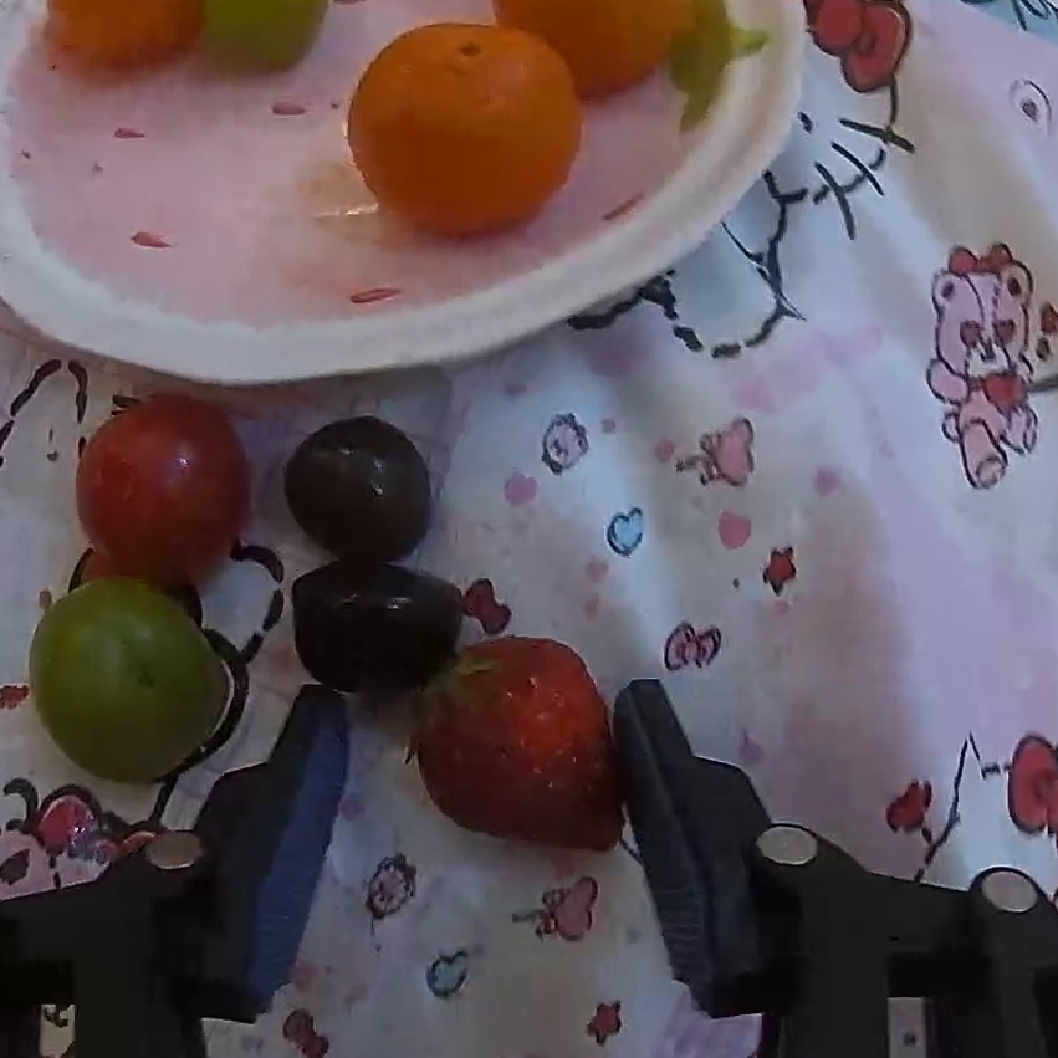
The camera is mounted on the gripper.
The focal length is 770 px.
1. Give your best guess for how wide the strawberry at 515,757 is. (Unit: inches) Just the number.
1.1
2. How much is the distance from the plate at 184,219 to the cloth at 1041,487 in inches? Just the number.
7.4
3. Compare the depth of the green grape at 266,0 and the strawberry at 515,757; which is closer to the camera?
strawberry
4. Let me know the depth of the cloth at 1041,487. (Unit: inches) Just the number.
4.9
